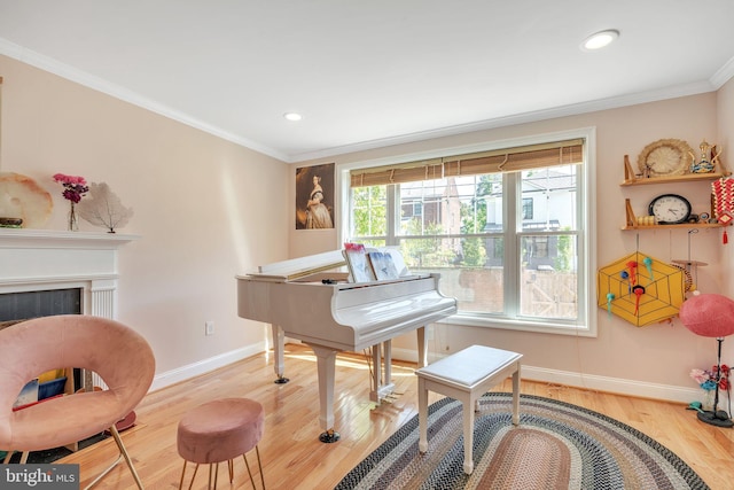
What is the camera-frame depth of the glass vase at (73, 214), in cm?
227.9
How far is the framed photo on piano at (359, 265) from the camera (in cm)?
230.1
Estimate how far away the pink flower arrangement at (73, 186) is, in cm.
222.5
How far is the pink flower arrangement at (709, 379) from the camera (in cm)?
233.0
